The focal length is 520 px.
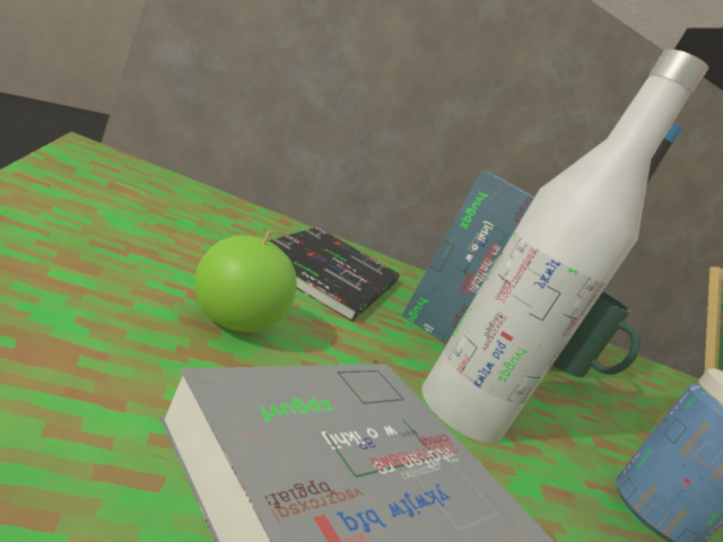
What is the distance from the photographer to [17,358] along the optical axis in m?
0.263

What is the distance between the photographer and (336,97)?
2.941 feet

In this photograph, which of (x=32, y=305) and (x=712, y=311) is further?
(x=712, y=311)

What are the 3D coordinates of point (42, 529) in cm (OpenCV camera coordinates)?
(-12.0, 9.7, 19.4)

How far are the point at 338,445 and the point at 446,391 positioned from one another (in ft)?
0.522

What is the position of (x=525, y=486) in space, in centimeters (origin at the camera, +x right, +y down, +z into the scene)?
(11.8, 15.5, 37.3)

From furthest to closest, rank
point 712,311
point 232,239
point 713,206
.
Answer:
point 713,206 > point 712,311 > point 232,239

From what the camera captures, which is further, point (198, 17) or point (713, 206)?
point (713, 206)

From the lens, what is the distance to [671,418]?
0.403 meters

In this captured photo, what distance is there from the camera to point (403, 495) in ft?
0.827

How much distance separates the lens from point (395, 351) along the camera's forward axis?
476 mm

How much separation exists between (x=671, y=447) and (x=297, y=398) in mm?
296

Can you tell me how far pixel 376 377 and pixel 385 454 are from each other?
7.5 centimetres

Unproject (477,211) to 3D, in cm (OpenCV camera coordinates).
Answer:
(11.6, -5.9, 52.0)

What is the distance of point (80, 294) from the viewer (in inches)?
13.22

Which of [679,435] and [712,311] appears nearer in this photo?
[679,435]

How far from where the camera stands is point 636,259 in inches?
45.54

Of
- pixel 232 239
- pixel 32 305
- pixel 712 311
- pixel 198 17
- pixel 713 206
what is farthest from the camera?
pixel 713 206

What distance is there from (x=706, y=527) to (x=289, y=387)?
1.091ft

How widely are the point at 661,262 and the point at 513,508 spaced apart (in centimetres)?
108.2

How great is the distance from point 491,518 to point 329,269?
0.333 meters

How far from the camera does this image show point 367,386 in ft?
1.079

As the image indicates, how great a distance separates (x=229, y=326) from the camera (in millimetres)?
363
